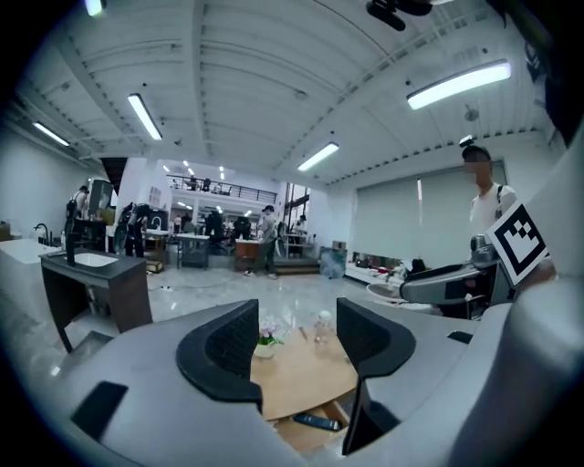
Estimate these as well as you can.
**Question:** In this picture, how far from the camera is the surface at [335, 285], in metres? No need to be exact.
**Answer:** 2.93 metres

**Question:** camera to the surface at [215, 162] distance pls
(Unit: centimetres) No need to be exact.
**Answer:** 306 centimetres

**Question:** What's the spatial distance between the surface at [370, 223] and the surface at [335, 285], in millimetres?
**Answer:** 1794 millimetres

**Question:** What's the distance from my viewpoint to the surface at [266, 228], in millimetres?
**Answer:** 2898 millimetres

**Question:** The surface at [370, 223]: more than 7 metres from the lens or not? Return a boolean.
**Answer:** false

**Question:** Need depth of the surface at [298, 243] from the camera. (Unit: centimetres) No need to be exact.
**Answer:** 478 centimetres

